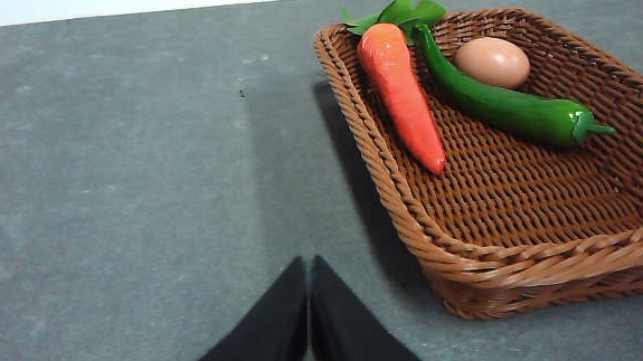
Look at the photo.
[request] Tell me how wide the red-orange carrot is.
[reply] about 2.9 cm
